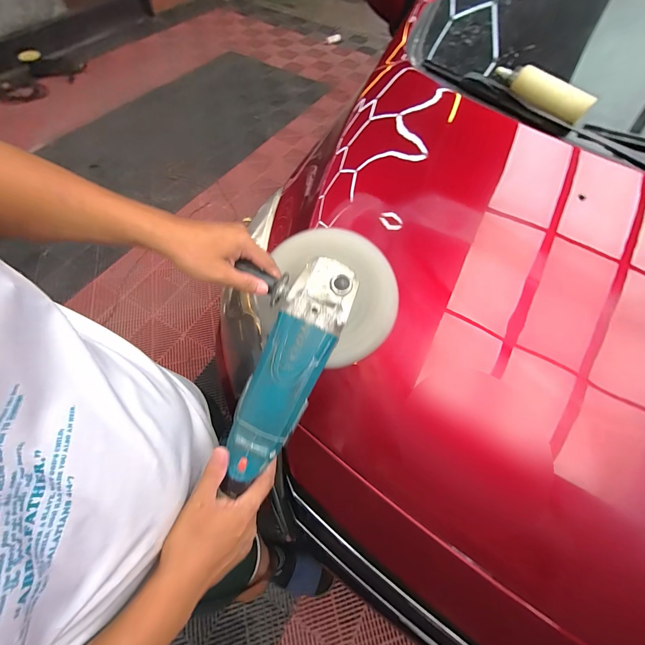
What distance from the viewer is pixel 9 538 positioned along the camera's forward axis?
0.566 feet

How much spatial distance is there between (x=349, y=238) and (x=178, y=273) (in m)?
1.376

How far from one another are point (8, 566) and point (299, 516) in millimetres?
456

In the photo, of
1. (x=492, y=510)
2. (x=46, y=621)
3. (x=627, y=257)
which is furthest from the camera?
(x=627, y=257)

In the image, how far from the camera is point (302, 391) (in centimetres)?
37.3

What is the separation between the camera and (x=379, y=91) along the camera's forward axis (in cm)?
89.4

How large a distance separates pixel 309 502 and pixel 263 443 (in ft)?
0.829

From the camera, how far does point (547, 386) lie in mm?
1142

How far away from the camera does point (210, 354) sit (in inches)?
55.01

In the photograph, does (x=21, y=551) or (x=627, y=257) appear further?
(x=627, y=257)

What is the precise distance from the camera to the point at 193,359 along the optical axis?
1382 mm

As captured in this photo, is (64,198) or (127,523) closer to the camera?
(127,523)

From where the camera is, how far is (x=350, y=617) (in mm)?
986

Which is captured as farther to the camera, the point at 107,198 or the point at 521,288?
the point at 521,288

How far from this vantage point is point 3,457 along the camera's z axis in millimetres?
186

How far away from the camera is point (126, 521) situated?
249 mm

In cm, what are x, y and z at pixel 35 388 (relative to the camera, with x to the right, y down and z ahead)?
(-19.8, 4.6, 20.6)

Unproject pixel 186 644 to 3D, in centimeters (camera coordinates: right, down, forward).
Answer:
(-42.2, 99.6, 92.2)

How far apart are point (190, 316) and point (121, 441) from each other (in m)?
1.336

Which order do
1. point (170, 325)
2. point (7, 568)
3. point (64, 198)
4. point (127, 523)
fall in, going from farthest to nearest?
point (170, 325) → point (64, 198) → point (127, 523) → point (7, 568)

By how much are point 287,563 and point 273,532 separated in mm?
119

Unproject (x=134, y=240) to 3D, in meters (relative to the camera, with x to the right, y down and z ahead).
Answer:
(-0.219, -0.096, 0.346)

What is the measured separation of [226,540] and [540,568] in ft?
2.115
